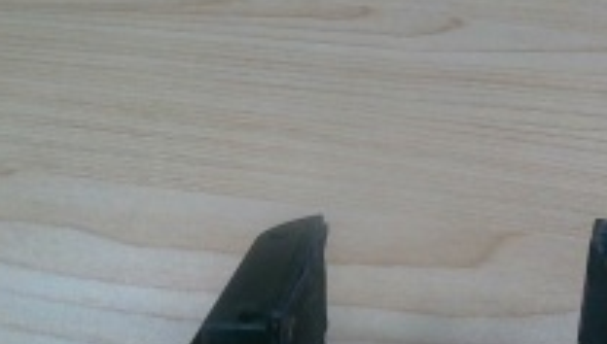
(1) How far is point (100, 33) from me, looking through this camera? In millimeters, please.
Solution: 229
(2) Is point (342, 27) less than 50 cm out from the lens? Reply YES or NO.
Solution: YES.
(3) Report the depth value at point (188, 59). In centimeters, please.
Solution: 21.8
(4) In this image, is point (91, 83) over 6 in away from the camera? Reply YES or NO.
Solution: YES.
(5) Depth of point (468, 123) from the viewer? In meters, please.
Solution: 0.194
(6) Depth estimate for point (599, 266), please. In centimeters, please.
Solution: 8.7
